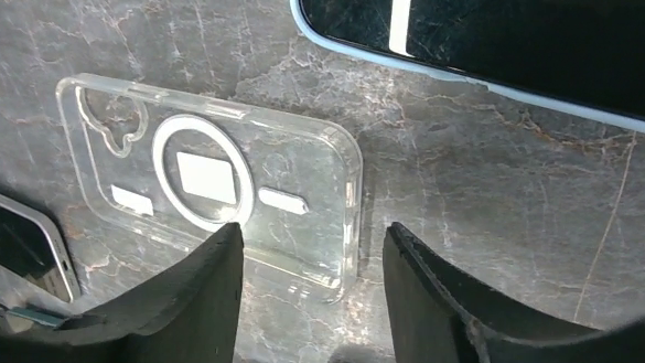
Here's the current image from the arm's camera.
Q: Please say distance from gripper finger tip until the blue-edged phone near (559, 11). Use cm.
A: 8.9 cm.
